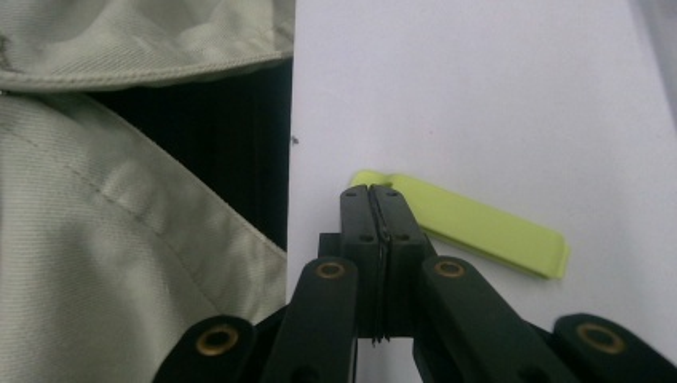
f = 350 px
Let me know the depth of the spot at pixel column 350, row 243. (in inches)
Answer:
2.9 in, roughly.
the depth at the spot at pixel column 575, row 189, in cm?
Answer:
Around 11.1 cm.
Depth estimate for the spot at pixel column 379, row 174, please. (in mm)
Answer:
I'd say 119 mm.
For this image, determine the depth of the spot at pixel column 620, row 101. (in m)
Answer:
That's 0.115 m.
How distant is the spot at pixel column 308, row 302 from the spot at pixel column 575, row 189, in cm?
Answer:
It's about 9.8 cm.
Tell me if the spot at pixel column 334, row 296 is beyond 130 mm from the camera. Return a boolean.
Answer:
false
